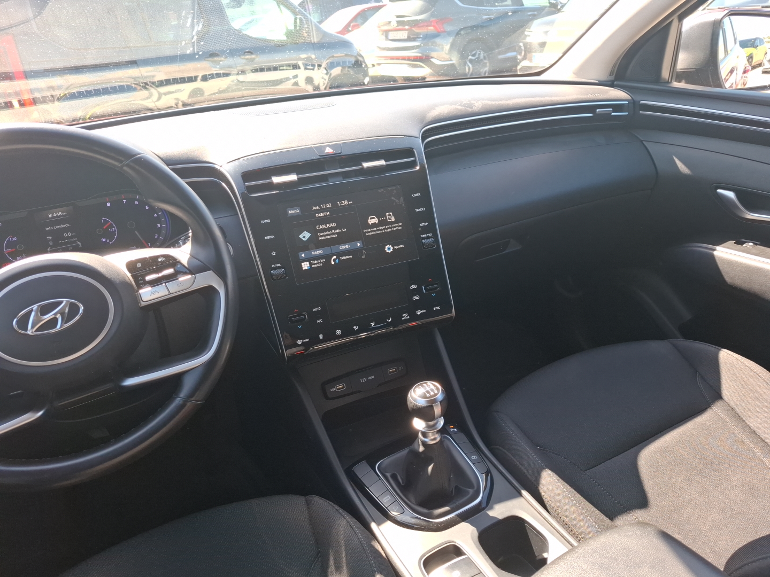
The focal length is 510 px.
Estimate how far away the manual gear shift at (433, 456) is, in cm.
58.5
